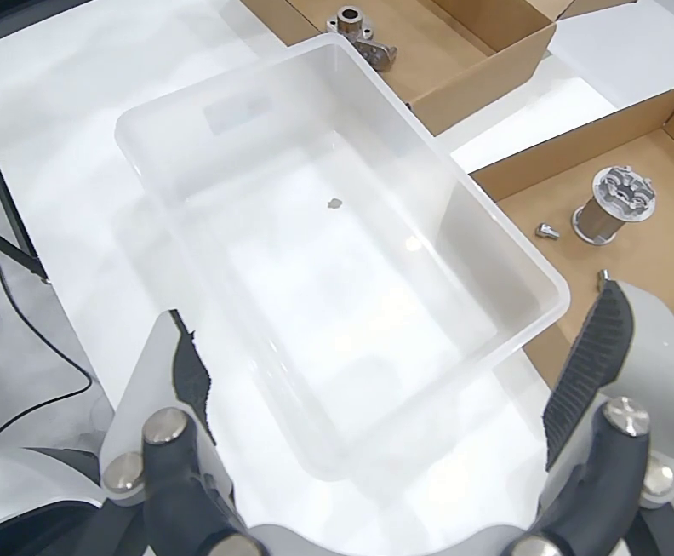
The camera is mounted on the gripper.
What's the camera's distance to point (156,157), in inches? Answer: 14.5 inches
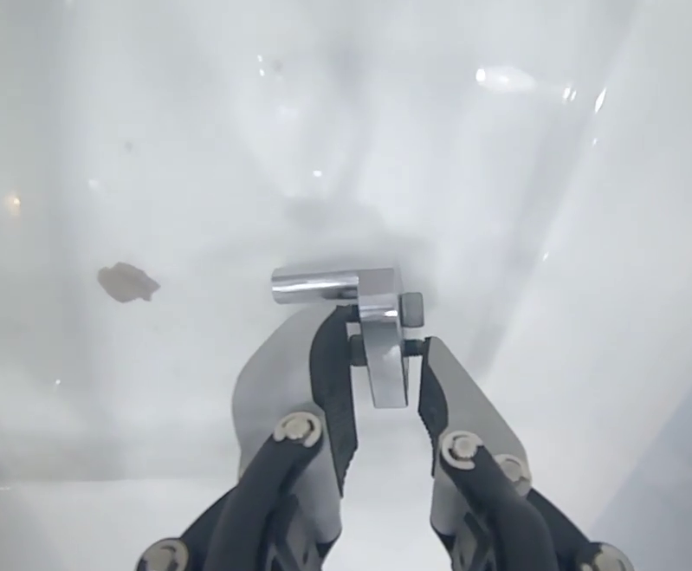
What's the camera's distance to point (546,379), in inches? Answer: 6.7 inches
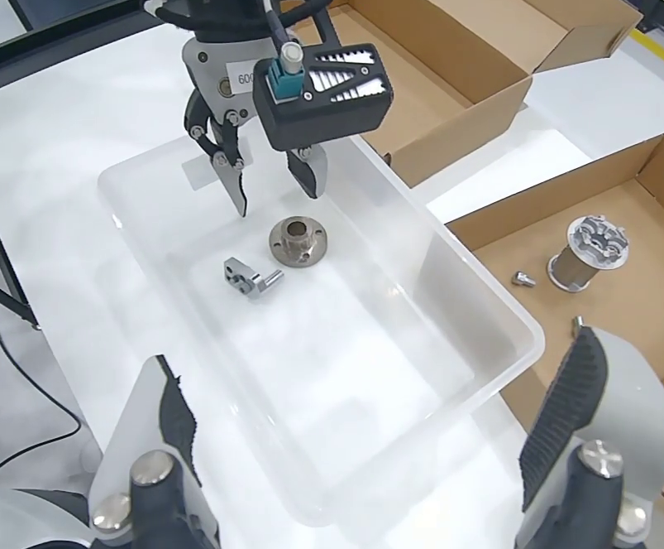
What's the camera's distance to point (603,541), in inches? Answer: 2.2 inches
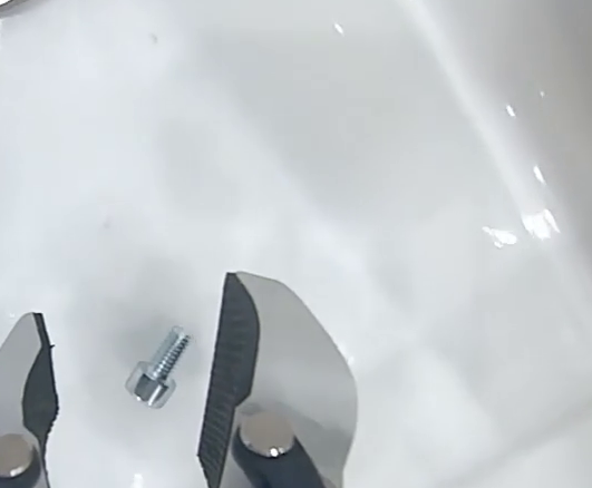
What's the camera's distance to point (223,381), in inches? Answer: 4.1 inches
